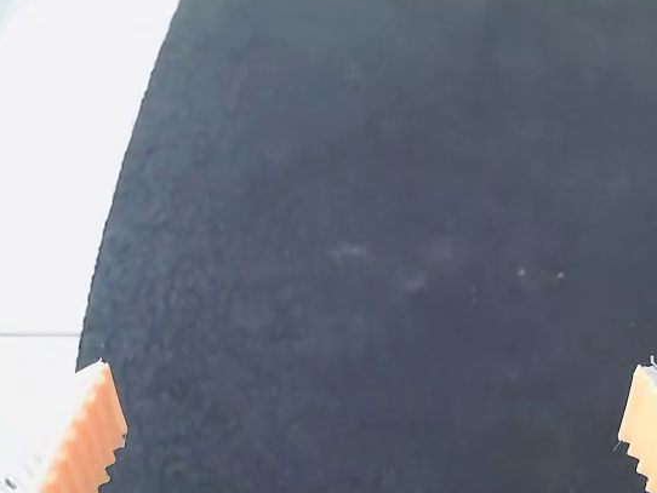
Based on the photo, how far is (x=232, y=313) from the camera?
1.351ft

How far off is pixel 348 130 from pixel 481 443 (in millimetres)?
254

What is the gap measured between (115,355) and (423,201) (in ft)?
0.750

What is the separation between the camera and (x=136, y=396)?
1.257ft

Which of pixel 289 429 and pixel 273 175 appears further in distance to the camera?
pixel 273 175

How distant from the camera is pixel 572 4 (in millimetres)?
584

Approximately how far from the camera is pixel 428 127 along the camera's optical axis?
0.491 metres

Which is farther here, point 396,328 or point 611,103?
point 611,103

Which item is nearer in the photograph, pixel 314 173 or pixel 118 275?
pixel 118 275

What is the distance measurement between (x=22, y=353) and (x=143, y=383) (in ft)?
0.379

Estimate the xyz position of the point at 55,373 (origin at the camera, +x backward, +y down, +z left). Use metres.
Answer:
(-0.414, 0.085, 0.189)

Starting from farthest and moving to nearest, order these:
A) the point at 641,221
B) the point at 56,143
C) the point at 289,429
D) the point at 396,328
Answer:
1. the point at 56,143
2. the point at 641,221
3. the point at 396,328
4. the point at 289,429

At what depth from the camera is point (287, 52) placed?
0.559 meters

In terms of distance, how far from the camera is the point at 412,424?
0.360 metres

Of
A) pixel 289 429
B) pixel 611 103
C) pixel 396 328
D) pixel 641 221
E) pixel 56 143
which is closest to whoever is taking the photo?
pixel 289 429

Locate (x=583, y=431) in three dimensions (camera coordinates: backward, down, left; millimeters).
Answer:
(-346, 105, -144)

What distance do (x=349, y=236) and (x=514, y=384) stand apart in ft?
0.474

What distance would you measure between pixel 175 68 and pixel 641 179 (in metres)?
0.402

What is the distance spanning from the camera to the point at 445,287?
0.409m

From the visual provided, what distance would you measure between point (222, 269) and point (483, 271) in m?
0.167

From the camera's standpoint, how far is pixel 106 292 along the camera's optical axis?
0.429 m

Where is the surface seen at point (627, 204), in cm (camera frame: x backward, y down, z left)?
(-43.6, -3.2, -21.1)

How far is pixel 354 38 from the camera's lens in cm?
56.4
